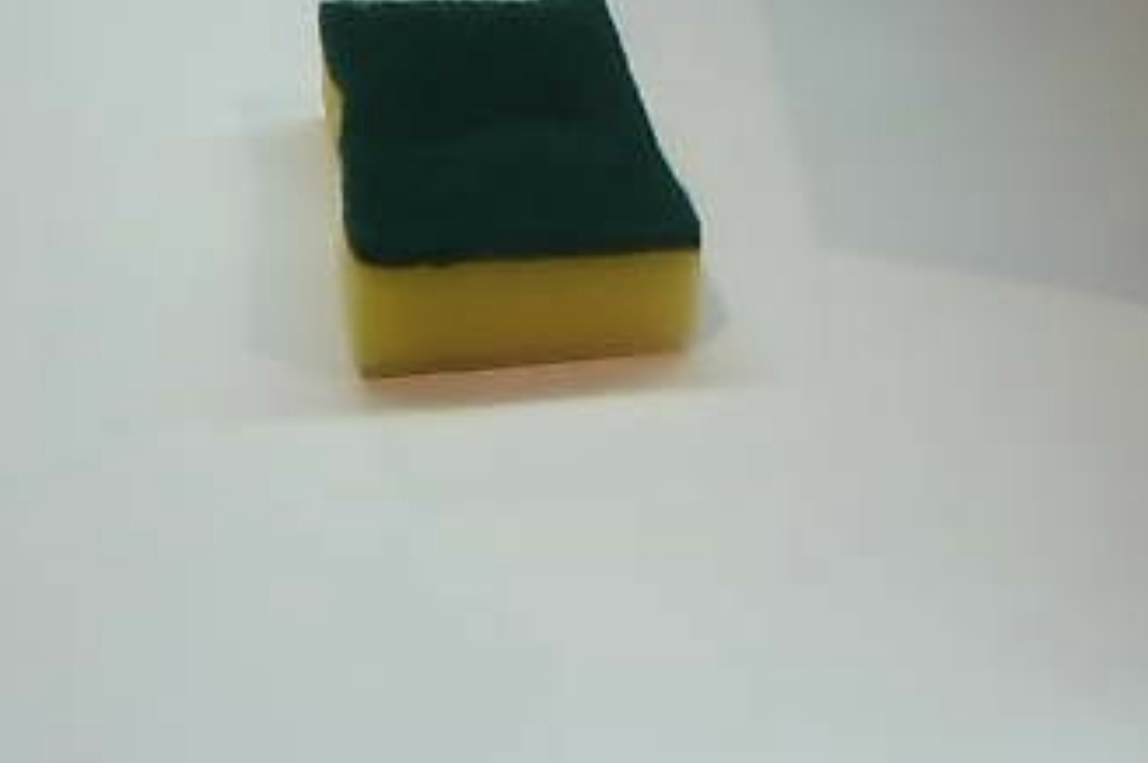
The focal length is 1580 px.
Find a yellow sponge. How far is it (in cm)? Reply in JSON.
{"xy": [509, 183], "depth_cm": 32.1}
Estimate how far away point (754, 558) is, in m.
0.282
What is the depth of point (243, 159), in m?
0.371
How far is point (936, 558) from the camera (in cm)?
28.4
